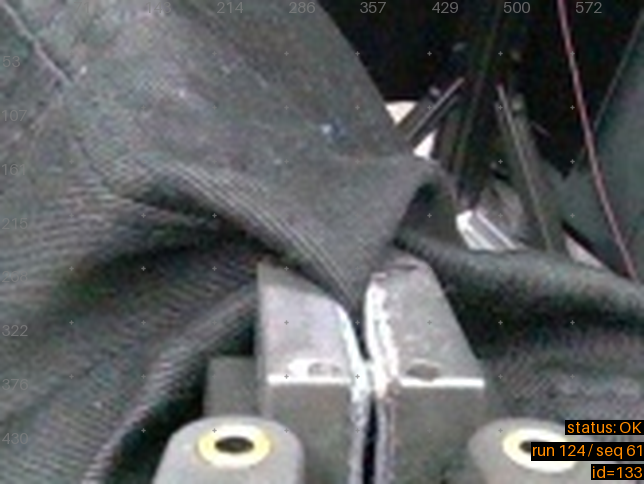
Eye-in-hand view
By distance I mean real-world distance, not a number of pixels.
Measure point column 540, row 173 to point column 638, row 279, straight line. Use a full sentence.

As the crow flies, point column 540, row 173 to point column 638, row 279 is 0.8 feet.

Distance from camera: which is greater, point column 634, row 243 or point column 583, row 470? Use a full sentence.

Of point column 634, row 243 and point column 583, row 470, the one sitting further away is point column 634, row 243.

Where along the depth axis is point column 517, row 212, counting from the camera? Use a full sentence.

The estimated depth of point column 517, row 212 from the camera is 5.2 feet.

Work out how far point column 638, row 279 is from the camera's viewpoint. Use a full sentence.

Relative to the camera, point column 638, row 279 sits at a depth of 4.8 feet.

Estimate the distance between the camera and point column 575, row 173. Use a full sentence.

From where the picture was taken, point column 575, row 173 is about 4.8 feet away.

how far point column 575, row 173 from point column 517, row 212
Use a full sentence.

The distance separating point column 575, row 173 and point column 517, row 212 is roughly 0.5 feet.

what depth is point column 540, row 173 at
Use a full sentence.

The camera is separated from point column 540, row 173 by 4.9 feet.

